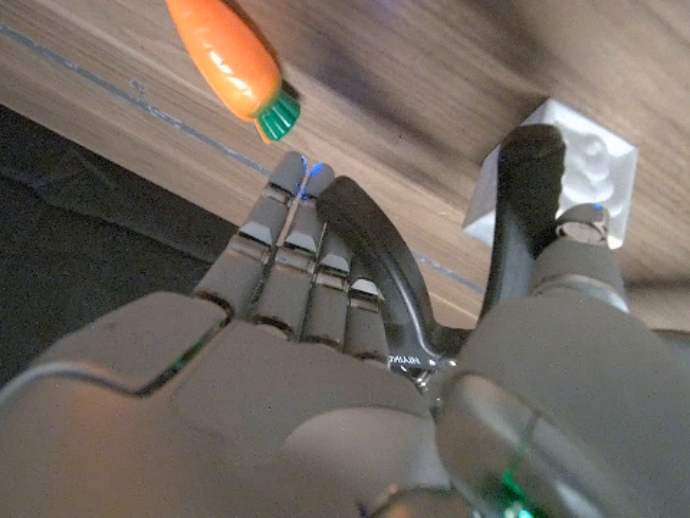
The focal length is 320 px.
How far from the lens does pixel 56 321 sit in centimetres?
48.9

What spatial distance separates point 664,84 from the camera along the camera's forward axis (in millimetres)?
133

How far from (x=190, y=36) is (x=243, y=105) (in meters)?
0.04

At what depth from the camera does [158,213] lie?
0.55 m

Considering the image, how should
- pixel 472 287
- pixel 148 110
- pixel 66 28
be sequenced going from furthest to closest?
pixel 472 287
pixel 148 110
pixel 66 28

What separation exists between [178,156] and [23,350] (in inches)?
14.51

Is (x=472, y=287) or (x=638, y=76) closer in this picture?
(x=638, y=76)

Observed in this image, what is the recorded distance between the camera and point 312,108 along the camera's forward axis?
0.762ft

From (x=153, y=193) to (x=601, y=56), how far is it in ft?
2.00

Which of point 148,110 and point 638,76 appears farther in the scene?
point 148,110

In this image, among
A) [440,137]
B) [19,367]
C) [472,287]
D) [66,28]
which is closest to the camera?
[440,137]

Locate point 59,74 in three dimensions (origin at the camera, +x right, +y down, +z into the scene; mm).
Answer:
(-299, -178, 342)

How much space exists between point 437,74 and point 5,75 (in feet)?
1.77

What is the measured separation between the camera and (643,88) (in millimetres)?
138

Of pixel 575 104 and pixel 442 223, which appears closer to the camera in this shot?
pixel 575 104

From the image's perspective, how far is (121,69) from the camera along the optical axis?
287 millimetres

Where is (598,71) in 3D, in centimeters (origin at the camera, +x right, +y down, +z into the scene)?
(10.9, -7.4, 13.9)

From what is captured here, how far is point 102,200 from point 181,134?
11.71 inches

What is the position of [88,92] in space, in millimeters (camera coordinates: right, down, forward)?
(-278, -166, 354)

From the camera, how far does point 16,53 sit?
1.126ft

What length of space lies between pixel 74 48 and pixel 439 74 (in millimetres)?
323

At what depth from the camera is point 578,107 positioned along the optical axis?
0.16 meters

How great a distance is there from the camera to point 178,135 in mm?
357
